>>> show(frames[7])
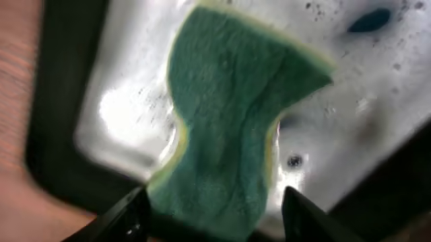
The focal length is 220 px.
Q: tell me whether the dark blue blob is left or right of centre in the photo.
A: right
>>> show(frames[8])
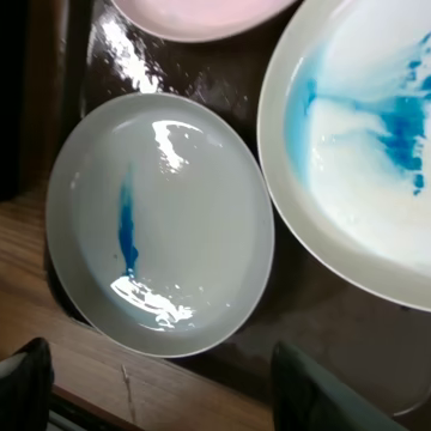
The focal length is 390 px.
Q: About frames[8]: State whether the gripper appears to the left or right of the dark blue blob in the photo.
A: right
